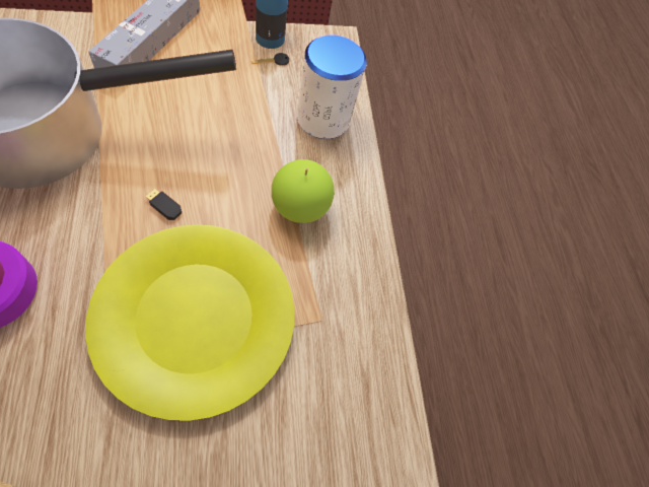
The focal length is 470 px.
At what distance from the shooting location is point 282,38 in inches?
26.98

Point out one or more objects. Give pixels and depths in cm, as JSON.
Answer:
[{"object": "key", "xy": [277, 59], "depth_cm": 67.6}, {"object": "plug", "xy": [164, 205], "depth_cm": 53.3}, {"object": "plate", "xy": [190, 322], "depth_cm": 48.1}, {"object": "can", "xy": [330, 85], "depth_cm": 53.9}]

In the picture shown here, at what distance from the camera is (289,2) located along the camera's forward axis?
0.982m

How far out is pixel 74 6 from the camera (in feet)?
3.084

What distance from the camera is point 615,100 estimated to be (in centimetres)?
196.0

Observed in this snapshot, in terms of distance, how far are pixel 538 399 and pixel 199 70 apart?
4.161 feet

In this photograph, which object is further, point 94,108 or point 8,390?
point 94,108

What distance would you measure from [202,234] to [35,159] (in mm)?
194

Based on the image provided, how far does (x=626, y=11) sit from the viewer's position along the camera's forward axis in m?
2.273

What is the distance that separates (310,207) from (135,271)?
20.0 centimetres

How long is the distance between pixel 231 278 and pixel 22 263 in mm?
206

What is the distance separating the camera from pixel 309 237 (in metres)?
0.553

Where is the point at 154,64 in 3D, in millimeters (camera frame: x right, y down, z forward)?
(-183, -193, 497)

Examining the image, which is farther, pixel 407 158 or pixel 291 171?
pixel 407 158

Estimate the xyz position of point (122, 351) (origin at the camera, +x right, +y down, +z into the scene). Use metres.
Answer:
(-0.199, 0.106, 0.451)

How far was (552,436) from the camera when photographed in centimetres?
128.2

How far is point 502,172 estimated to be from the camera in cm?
169.2

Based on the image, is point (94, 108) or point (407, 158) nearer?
point (94, 108)
